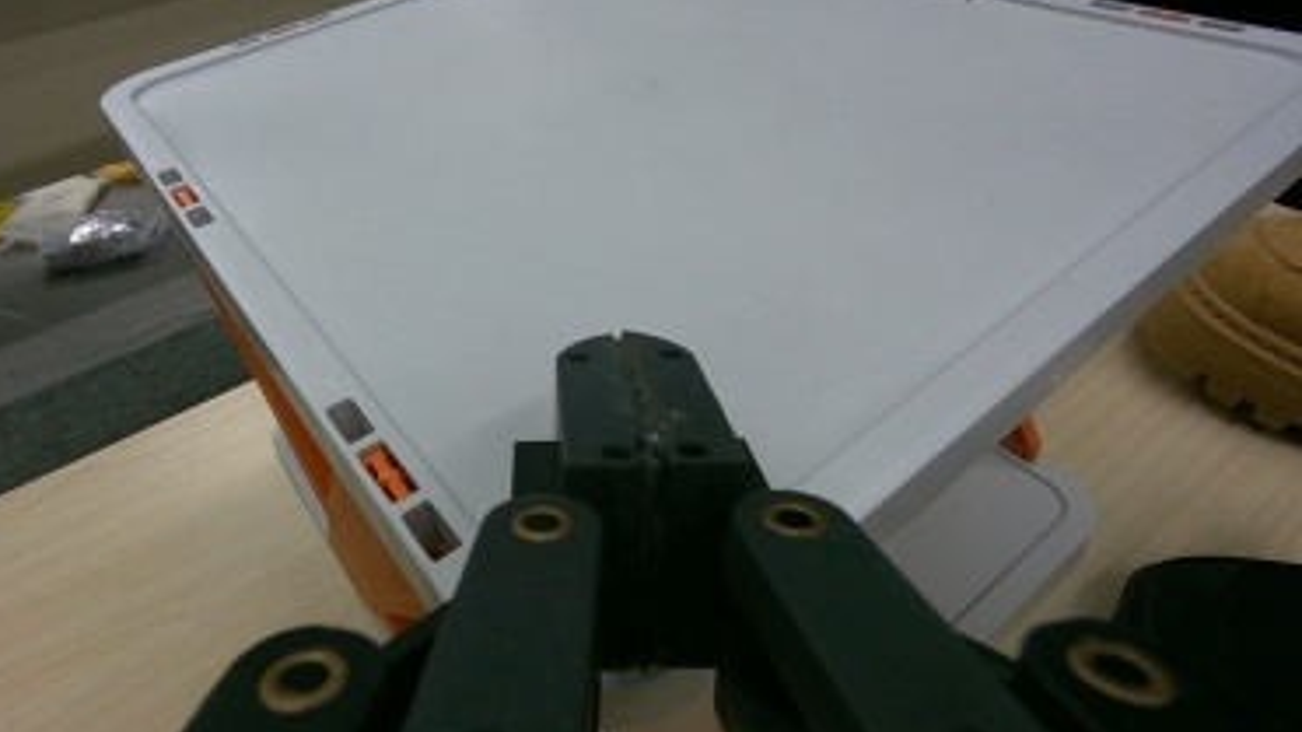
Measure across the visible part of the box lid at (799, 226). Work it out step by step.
Real span ≈ 21.5 cm
Opposite edges: (185, 236), (1239, 219)
Span in the image = √((1239 − 185)² + (236 − 219)²) = 1054 px
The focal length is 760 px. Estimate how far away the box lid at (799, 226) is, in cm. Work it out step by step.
Distance = focal length × real span ÷ span in the image = 760 × 21.5 ÷ 1054 = 15.5 cm
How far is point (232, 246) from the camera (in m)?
0.16
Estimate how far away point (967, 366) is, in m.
0.11
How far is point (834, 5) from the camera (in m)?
0.24
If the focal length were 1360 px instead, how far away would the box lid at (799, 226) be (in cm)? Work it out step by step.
Distance = focal length × real span ÷ span in the image = 1360 × 21.5 ÷ 1054 = 27.7 cm
